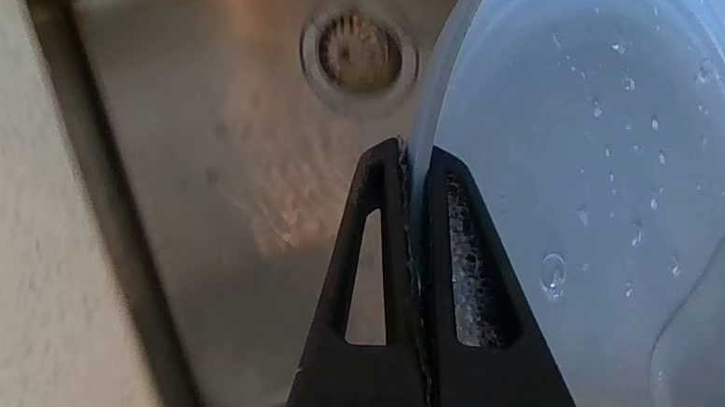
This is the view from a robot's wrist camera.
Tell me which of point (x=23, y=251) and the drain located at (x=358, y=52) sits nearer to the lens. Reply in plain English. Between the drain located at (x=358, y=52) and point (x=23, y=251), the nearer to the camera turns out to be point (x=23, y=251).
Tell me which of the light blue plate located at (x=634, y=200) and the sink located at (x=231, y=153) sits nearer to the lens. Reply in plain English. Between the sink located at (x=231, y=153) and the light blue plate located at (x=634, y=200), the nearer to the camera turns out to be the light blue plate.
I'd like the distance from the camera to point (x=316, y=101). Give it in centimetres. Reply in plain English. Along the camera's viewing axis, point (x=316, y=101) is 59.0 centimetres out.
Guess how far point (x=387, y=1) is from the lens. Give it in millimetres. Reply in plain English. Point (x=387, y=1) has a depth from the camera of 633 millimetres.
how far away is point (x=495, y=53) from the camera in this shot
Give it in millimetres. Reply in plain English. The depth of point (x=495, y=53) is 162 millimetres.
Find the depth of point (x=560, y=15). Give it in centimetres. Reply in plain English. Point (x=560, y=15) has a depth from the camera of 17.4 centimetres.
